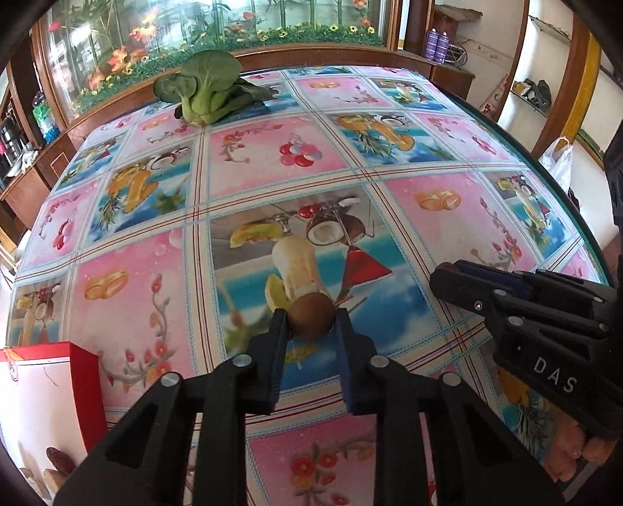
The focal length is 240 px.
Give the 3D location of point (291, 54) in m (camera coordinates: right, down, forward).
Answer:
(-0.083, -0.934, 0.813)

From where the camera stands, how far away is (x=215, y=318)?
12.9cm

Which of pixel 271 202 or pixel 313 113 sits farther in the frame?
pixel 313 113

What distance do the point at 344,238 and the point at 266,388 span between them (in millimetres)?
113

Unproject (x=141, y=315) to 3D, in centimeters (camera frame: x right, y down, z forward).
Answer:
(-11.0, 3.9, 12.6)

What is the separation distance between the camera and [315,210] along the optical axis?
0.567 feet

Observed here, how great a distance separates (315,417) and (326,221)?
0.409ft

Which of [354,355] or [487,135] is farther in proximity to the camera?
[487,135]

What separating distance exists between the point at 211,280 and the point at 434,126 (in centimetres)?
33.9

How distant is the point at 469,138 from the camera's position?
0.872ft

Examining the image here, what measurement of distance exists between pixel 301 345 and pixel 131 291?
0.413 feet

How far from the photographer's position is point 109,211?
17.9 centimetres

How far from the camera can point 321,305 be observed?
11.4 centimetres

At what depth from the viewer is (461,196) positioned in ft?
0.621

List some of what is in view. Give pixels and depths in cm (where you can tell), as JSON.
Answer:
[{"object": "red-rimmed white tray", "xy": [47, 389]}, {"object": "brown kiwi", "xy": [310, 316], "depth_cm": 11.1}]

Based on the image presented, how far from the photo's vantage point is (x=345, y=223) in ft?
0.548

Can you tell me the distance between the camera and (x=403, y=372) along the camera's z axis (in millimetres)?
70

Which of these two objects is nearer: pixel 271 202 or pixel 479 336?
pixel 479 336
